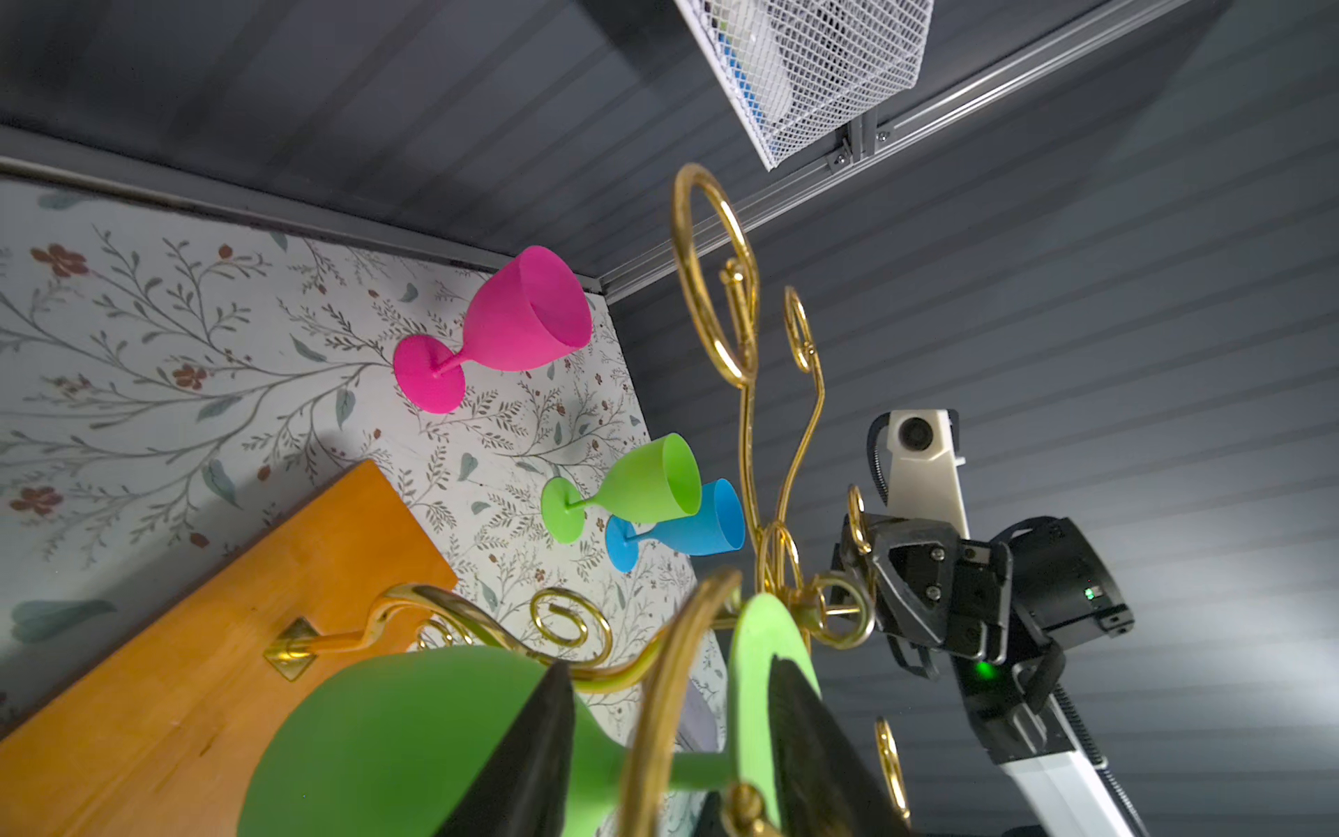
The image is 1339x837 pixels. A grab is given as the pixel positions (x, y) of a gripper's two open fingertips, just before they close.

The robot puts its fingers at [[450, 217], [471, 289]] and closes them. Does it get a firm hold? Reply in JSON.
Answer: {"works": false, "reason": "misses"}

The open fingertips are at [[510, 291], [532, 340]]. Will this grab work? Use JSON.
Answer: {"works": false, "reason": "misses"}

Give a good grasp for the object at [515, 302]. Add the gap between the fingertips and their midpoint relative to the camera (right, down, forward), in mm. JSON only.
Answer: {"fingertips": [[497, 259], [545, 370]], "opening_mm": 90, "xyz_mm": [-121, -79, 384]}

